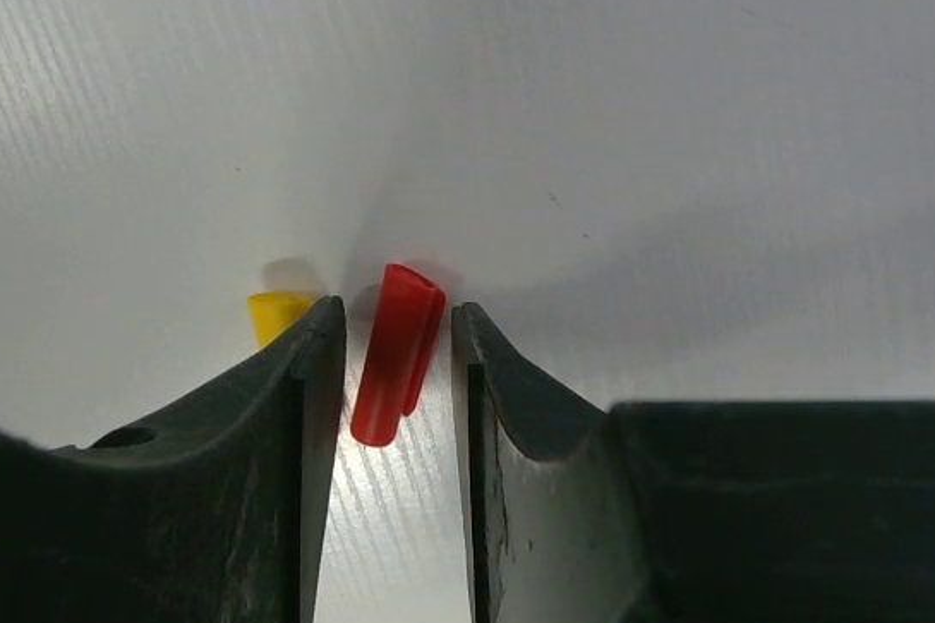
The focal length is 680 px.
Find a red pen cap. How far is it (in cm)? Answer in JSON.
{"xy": [398, 349], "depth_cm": 15.1}
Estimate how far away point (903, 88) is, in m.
0.137
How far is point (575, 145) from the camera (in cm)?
14.4
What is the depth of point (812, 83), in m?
0.138
